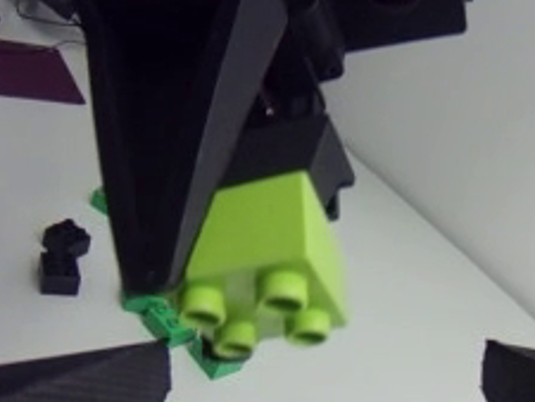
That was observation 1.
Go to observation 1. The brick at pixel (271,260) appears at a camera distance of 9 cm.
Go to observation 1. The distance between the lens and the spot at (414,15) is 16 cm.
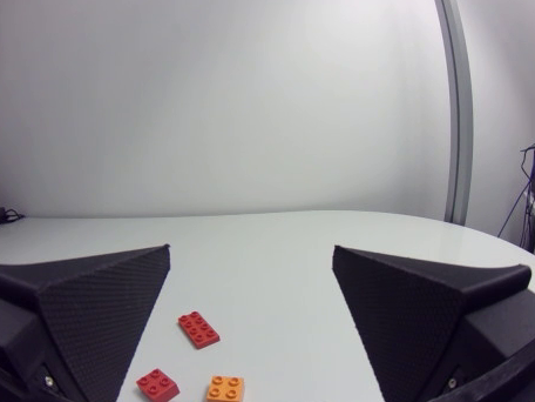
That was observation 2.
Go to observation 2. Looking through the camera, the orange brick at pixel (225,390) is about 21 cm away.
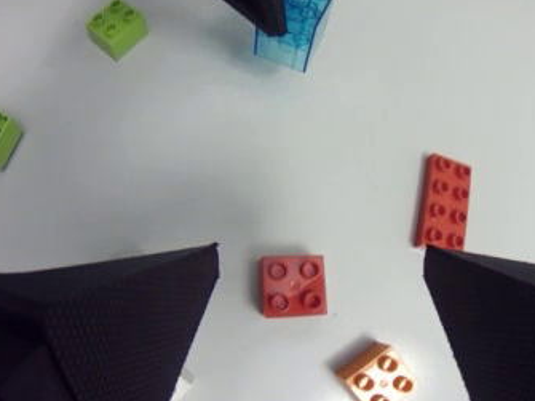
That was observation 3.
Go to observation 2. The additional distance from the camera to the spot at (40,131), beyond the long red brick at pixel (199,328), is 39 cm.
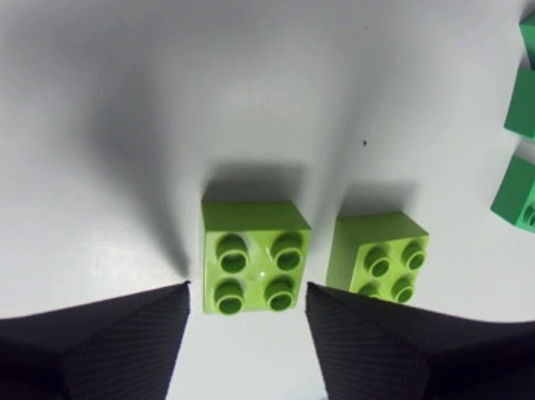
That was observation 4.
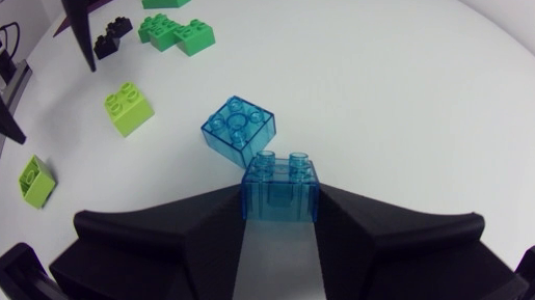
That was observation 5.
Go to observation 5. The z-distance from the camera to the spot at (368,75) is 17 cm.
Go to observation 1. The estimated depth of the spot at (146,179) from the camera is 10 cm.
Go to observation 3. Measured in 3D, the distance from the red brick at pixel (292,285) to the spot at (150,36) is 19 cm.
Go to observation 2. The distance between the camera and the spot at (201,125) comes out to 74 cm.
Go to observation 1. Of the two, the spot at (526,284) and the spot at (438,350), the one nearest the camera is the spot at (438,350).
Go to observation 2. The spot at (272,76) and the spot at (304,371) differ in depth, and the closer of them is the spot at (304,371).
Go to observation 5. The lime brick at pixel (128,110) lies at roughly 15 cm from the camera.
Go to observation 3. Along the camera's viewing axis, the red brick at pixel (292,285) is 18 cm out.
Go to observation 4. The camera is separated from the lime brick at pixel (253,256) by 9 cm.
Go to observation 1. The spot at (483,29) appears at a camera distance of 83 cm.
